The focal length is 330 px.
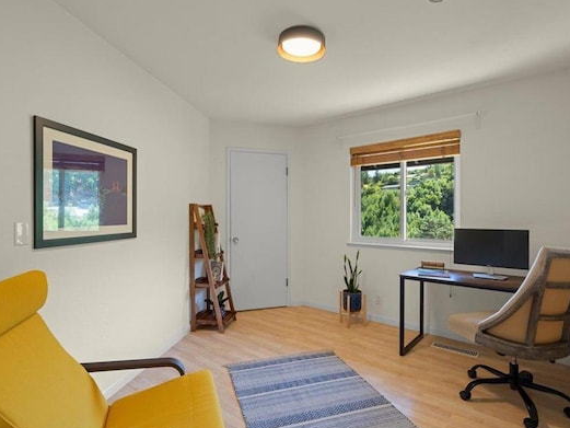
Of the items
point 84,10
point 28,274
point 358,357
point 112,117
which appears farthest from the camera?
point 358,357

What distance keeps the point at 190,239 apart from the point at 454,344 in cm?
285

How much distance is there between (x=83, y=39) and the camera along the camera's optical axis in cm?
206

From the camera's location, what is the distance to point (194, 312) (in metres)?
3.59

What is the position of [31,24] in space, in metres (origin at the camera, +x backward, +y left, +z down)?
(-1.69, 1.31, -0.97)

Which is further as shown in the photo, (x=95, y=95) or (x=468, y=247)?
(x=468, y=247)

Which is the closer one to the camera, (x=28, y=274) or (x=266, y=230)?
(x=28, y=274)

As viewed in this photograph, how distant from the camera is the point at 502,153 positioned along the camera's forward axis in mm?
3069

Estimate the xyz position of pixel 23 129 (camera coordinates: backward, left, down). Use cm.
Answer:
(-162, 130, -42)

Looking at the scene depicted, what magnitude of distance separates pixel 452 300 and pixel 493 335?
1.12m

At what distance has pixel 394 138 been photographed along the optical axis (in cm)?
374

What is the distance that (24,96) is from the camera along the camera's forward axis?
5.36 ft

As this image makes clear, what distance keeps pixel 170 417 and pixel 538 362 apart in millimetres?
3009

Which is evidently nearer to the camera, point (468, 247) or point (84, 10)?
point (84, 10)

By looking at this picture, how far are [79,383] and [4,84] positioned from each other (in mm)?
1409

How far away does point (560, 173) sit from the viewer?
2.81 meters

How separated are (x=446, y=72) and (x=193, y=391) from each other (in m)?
3.00

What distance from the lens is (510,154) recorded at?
9.94 ft

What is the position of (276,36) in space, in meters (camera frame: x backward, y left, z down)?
(-2.24, 0.06, -1.18)

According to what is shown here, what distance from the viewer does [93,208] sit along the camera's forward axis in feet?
6.94

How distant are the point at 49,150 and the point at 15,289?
88 centimetres

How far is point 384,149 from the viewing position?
3.78 metres

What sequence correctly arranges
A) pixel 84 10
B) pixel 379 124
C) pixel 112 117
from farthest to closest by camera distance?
pixel 379 124, pixel 112 117, pixel 84 10
